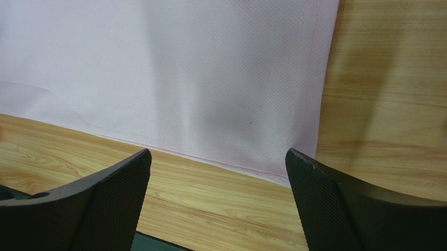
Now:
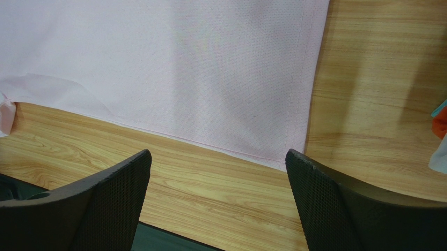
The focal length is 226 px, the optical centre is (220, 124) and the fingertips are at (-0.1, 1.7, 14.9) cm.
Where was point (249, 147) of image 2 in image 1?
[247, 159]
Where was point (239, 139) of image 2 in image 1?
[234, 150]
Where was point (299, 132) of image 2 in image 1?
[308, 140]
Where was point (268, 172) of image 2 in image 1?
[271, 186]
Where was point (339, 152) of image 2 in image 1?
[359, 163]
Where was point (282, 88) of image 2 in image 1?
[283, 88]
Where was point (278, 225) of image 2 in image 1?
[286, 241]
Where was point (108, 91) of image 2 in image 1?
[80, 98]
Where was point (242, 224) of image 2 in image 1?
[246, 238]
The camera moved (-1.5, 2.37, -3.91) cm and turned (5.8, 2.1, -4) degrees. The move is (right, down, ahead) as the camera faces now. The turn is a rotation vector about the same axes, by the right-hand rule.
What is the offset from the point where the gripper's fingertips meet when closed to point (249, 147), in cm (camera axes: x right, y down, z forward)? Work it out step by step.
Same point in image 1: (247, 159)
Lens distortion: small
Without the rotation = (247, 159) rotated by (-5.8, -2.1, 4) degrees = (236, 184)
Shift in y = 184 − 147 = 37 px
Pixels from centre = 184 − 124 = 60 px
Depth = (focal length × move down − pixels from centre × move ahead) ÷ shift = (226 × 2.37 − 60 × (-3.91)) ÷ 37 = (535.62 − (-234.6)) ÷ 37 = 770.22 ÷ 37 = 20.8 cm
Right of the camera = (x − centre x) × depth ÷ focal length = (249 − 220) × 20.8 ÷ 226 = 2.7 cm
Down from the camera = (y − centre y) × depth ÷ focal length = (147 − 124) × 20.8 ÷ 226 = 2.1 cm
From the fingertips = (right, down, depth) − fingertips = (2.7, 2.1, 20.8) − (-0.1, 1.7, 14.9) = (2.8, 0.4, 5.9) cm
If I closed now, would that point be between the fingertips? no
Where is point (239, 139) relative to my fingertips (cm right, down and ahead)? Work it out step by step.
Same point in image 1: (234, 150)
Lens distortion: small
Without the rotation = (234, 150) rotated by (-5.8, -2.1, 4) degrees = (223, 174)
Shift in y = 174 − 139 = 35 px
Pixels from centre = 174 − 124 = 50 px
Depth = (focal length × move down − pixels from centre × move ahead) ÷ shift = (226 × 2.37 − 50 × (-3.91)) ÷ 35 = (535.62 − (-195.5)) ÷ 35 = 731.12 ÷ 35 = 20.9 cm
Right of the camera = (x − centre x) × depth ÷ focal length = (239 − 220) × 20.9 ÷ 226 = 1.8 cm
Down from the camera = (y − centre y) × depth ÷ focal length = (139 − 124) × 20.9 ÷ 226 = 1.4 cm
From the fingertips = (right, down, depth) − fingertips = (1.8, 1.4, 20.9) − (-0.1, 1.7, 14.9) = (1.9, -0.3, 6.0) cm
If I closed now, would that point be between the fingertips? no
